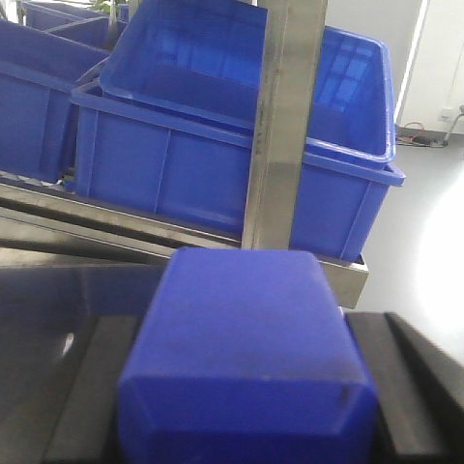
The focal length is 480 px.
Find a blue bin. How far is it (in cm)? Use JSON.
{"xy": [245, 371], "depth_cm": 7.4}
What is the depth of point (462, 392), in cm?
7.8
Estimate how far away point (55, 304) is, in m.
0.541
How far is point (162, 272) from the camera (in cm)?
63.8
